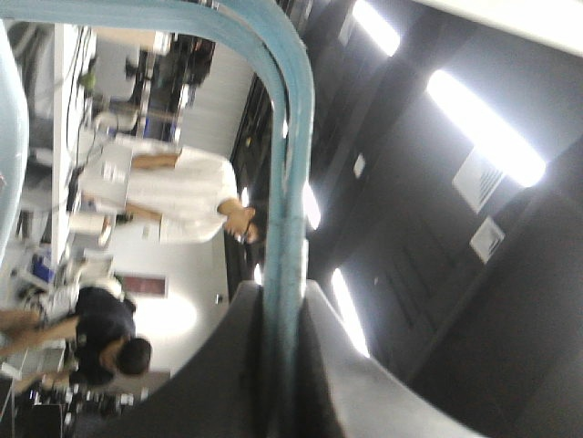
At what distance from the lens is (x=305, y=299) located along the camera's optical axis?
10.5 centimetres

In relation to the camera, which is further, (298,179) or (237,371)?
(298,179)

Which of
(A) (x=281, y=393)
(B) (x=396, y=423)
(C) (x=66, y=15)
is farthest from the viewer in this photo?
(C) (x=66, y=15)

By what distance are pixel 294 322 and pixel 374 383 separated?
0.093 ft

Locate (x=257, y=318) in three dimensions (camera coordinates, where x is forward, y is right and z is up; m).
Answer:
(0.100, -0.005, -0.026)

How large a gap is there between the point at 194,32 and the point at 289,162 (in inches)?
2.11

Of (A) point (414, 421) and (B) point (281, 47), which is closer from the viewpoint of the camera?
(A) point (414, 421)

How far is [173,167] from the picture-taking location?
7.155 ft

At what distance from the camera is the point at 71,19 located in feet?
0.441

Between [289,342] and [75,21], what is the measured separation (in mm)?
114

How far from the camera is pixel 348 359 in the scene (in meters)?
0.082

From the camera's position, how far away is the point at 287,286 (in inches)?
3.96

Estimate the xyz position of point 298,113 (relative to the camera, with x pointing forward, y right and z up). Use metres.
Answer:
(0.106, 0.004, 0.020)

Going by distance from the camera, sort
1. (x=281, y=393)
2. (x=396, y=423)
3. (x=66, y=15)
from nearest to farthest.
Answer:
(x=396, y=423) < (x=281, y=393) < (x=66, y=15)

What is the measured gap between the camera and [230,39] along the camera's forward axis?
0.382ft

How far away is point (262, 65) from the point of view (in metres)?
0.112

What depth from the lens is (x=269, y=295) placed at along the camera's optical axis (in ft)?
0.341

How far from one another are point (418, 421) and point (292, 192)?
0.178ft

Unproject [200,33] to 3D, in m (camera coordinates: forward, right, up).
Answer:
(0.129, -0.023, 0.047)

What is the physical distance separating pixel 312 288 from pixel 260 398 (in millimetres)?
29

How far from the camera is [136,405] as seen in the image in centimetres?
6.7

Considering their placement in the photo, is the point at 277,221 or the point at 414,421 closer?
the point at 414,421
